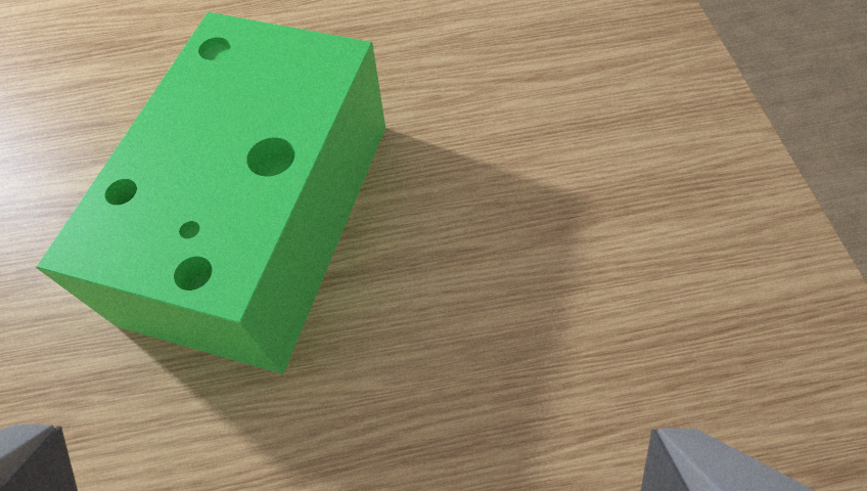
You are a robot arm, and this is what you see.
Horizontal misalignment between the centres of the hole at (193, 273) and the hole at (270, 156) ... 6.4 centimetres
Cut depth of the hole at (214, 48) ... 0.5 centimetres
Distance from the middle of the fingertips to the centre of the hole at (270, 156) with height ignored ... 16.7 centimetres
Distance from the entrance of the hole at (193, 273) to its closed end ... 1.5 centimetres
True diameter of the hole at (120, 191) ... 1.4 centimetres
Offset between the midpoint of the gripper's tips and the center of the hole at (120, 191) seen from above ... 18.9 centimetres
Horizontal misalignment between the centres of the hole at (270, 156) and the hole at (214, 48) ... 8.1 centimetres
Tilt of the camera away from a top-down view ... 29°
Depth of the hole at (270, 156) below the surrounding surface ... 1.4 centimetres
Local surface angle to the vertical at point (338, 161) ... 0°
